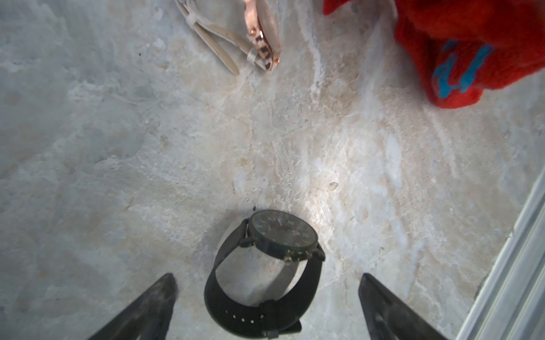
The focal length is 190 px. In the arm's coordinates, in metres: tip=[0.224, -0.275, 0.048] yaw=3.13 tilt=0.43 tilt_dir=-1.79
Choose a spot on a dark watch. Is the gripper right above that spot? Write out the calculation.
Dark watch: at (273, 230)
Where the gripper would land: (263, 248)
Offset right in the picture: about 0.004 m
Offset up in the picture: about 0.019 m
Picture right, in the arm's axes = (cos(yaw), sin(yaw)) = (cos(3.13), sin(3.13)) = (-1.000, 0.012)
Picture up, in the arm's axes = (-sin(yaw), cos(yaw)) = (-0.012, -1.000)
Move = offset right * picture right + offset up * picture up = 0.004 * (-1.000, 0.012) + 0.019 * (-0.012, -1.000) = (-0.004, -0.019) m
New position = tip + move = (0.224, -0.275) + (-0.004, -0.019) = (0.220, -0.294) m
Distance to move = sqrt((-0.004)^2 + (-0.019)^2) = 0.019 m
Lined up (within 0.02 m)? 0.019 < 0.02, so yes
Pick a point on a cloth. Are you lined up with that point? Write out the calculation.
Cloth: at (447, 46)
Where the gripper would land: (263, 248)
Offset right in the picture: about 0.106 m
Offset up in the picture: about 0.119 m
Picture right, in the arm's axes = (cos(yaw), sin(yaw)) = (cos(3.13), sin(3.13)) = (-1.000, 0.012)
Picture up, in the arm's axes = (-sin(yaw), cos(yaw)) = (-0.012, -1.000)
Move = offset right * picture right + offset up * picture up = 0.106 * (-1.000, 0.012) + 0.119 * (-0.012, -1.000) = (-0.107, -0.118) m
New position = tip + move = (0.224, -0.275) + (-0.107, -0.118) = (0.117, -0.393) m
Distance to move = sqrt((-0.107)^2 + (-0.118)^2) = 0.159 m
Lined up (within 0.02 m)? 0.159 >= 0.02, so no
